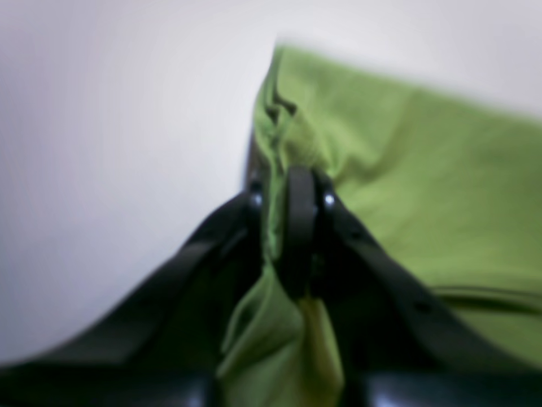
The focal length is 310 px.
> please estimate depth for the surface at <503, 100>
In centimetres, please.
From where the picture was taken, the surface at <503, 100> is about 18.6 cm away.
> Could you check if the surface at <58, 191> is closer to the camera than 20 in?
yes
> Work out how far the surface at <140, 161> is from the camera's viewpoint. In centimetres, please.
From where the picture was taken, the surface at <140, 161> is about 17.0 cm away.
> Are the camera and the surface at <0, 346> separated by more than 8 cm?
yes
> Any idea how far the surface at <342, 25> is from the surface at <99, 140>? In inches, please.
The estimated distance from the surface at <99, 140> to the surface at <342, 25> is 6.4 in.
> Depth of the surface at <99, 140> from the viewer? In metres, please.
Seen from the camera, the surface at <99, 140> lies at a depth of 0.172 m.
